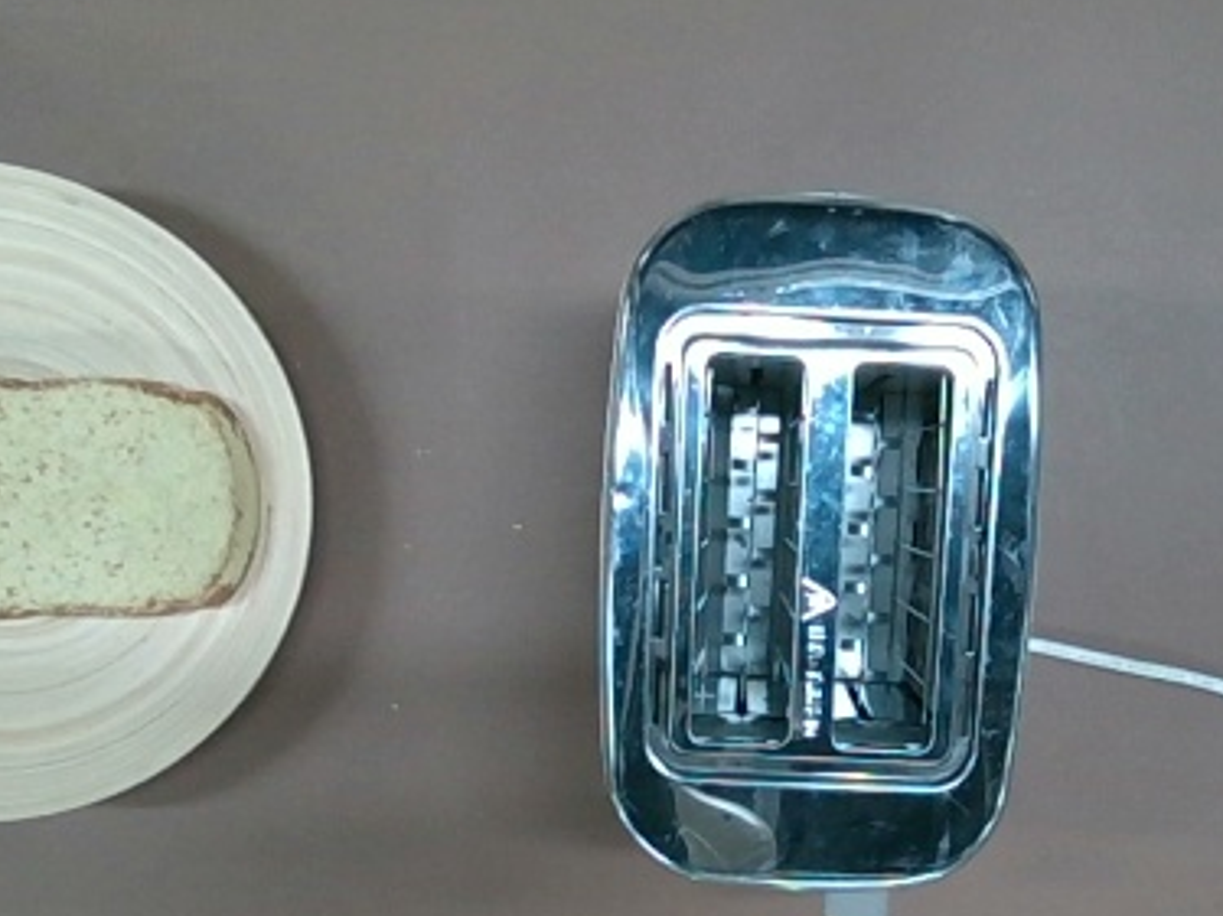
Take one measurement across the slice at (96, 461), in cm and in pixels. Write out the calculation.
Physical size ~ 11.1 cm
Edge pixels: (96, 379), (96, 614)
Apparent size = 614 - 379 = 235 px
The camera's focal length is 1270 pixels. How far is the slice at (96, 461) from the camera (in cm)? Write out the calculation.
Depth = focal length * physical size / apparent size = 1270 * 11.1 / 235 = 60.0 cm
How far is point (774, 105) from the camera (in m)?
0.604
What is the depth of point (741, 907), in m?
0.652
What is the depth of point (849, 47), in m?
0.602
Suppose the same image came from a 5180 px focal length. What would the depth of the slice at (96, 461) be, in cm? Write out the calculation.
Depth = focal length * physical size / apparent size = 5180 * 11.1 / 235 = 244.7 cm
